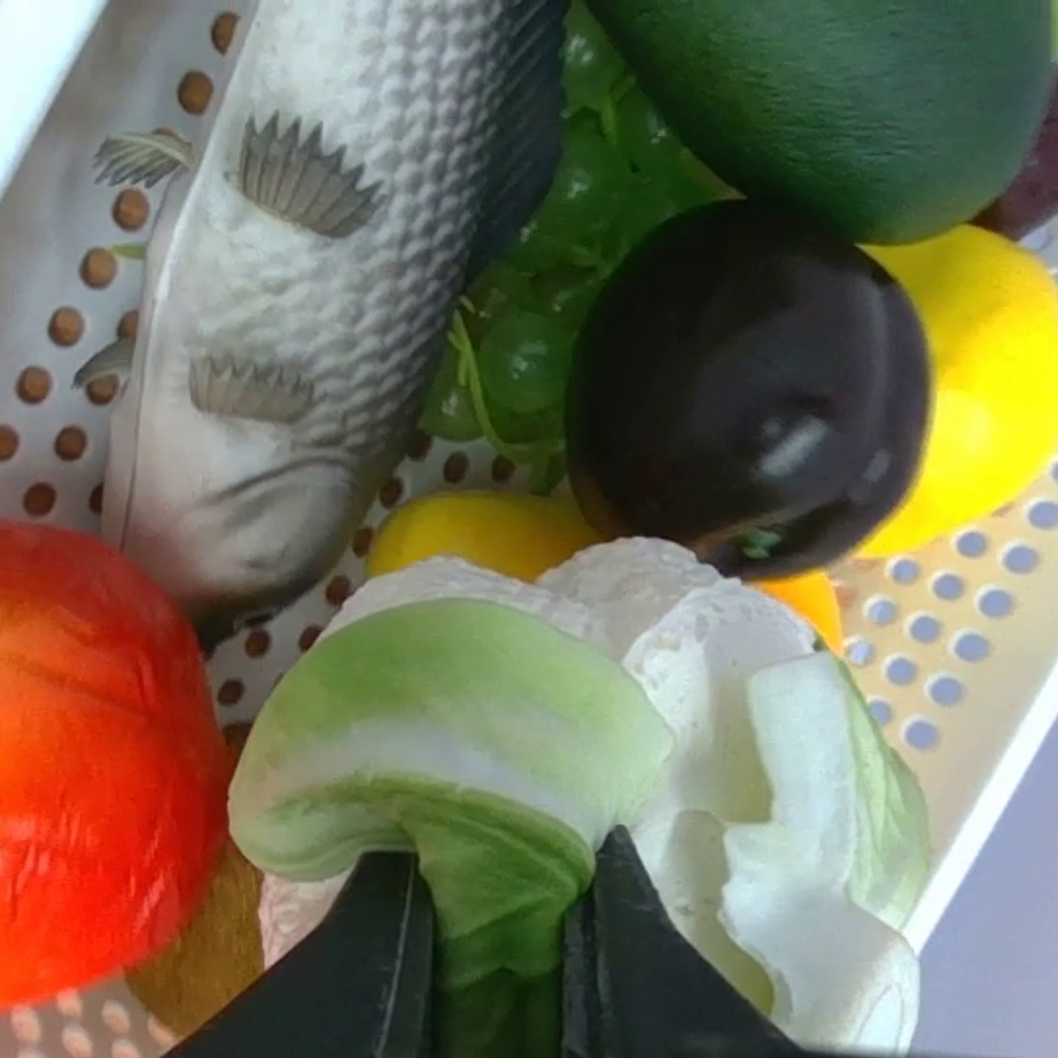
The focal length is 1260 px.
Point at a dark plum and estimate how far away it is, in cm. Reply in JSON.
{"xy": [749, 380], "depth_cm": 19.8}
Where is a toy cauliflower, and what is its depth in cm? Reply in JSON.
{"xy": [728, 732], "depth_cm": 15.0}
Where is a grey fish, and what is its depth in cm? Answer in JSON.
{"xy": [331, 263], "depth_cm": 18.2}
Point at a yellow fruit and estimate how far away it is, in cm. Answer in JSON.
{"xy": [990, 364], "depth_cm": 24.6}
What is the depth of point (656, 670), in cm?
14.7
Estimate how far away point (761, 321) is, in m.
0.198
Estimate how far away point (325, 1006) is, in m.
0.089
